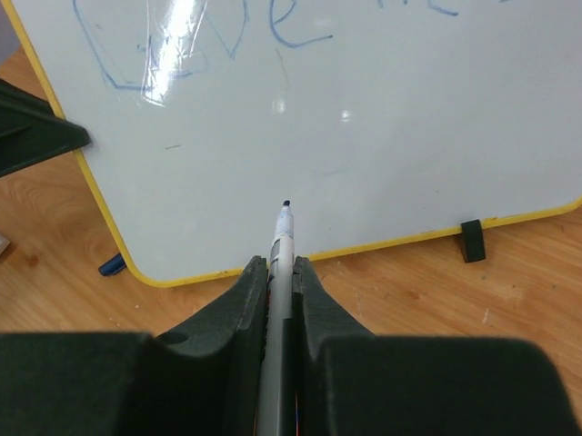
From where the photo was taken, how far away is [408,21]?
224 millimetres

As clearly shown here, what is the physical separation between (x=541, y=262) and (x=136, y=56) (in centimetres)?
31.2

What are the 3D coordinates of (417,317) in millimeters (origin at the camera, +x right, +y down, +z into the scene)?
(93, 73, 285)

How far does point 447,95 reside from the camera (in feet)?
0.78

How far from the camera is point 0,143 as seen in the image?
26.0 centimetres

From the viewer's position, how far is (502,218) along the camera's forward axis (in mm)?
270

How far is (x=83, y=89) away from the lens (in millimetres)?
256

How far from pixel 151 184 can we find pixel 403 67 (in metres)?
0.19

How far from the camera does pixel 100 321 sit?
1.146ft

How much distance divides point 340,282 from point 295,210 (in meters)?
0.07

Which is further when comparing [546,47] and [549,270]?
[549,270]

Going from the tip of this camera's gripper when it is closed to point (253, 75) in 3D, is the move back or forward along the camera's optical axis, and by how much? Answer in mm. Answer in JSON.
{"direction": "forward", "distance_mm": 95}

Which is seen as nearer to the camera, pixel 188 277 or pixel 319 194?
pixel 319 194

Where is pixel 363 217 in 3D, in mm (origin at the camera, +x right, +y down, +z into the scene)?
(52, 0, 279)

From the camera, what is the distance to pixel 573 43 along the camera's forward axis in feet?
0.72

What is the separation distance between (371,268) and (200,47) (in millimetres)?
200

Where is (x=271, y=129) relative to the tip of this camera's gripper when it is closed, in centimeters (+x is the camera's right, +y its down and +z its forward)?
(-1.0, -7.7, 10.9)

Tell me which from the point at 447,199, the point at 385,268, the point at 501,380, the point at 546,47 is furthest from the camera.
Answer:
the point at 385,268

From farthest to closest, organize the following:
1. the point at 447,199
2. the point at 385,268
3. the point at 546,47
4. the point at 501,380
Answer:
the point at 385,268 → the point at 447,199 → the point at 546,47 → the point at 501,380

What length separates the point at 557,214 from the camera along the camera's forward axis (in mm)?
268

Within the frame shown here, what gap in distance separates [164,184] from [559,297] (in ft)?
0.95

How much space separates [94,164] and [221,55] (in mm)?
121

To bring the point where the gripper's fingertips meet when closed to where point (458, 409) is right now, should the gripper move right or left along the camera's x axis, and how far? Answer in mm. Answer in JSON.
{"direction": "right", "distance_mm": 16}

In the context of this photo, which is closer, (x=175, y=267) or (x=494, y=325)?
(x=494, y=325)

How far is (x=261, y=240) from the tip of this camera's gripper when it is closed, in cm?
14.6

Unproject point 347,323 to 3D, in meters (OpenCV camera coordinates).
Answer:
(0.012, 0.023, 0.084)

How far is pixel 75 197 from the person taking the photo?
1.409 feet
